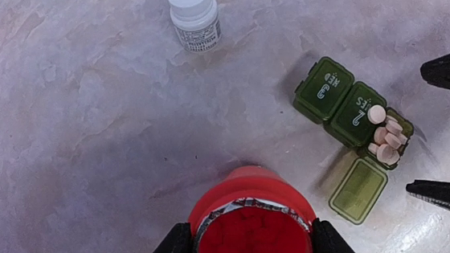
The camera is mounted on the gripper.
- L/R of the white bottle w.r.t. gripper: Left.
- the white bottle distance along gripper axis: 4.6 inches.
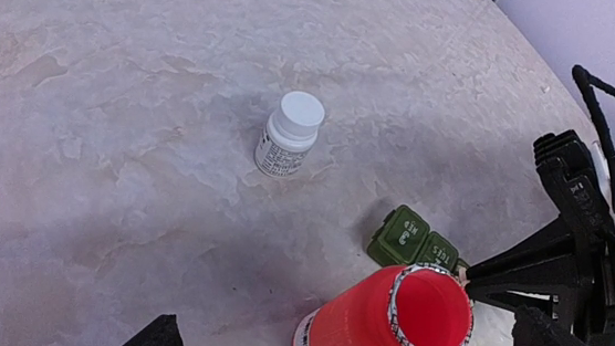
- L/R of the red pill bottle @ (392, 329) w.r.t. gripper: Right.
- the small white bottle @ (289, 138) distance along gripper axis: 6.1 inches.
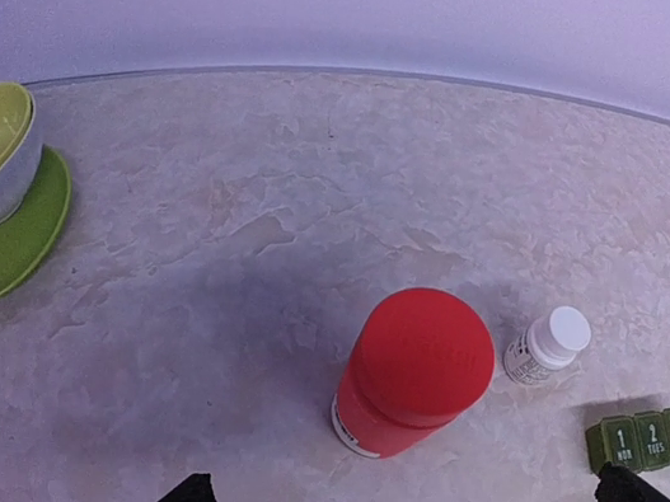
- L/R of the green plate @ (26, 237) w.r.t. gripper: Left.
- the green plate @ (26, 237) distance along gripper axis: 6.5 inches.
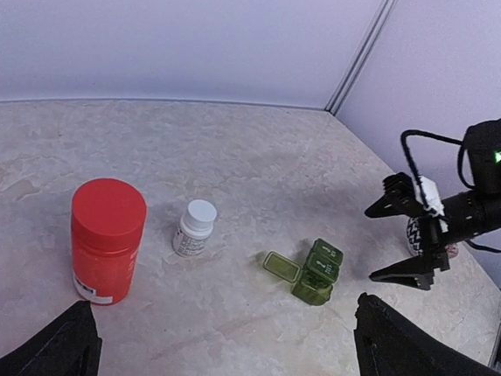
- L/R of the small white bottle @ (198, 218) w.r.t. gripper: Left.
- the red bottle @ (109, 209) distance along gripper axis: 3.9 inches.
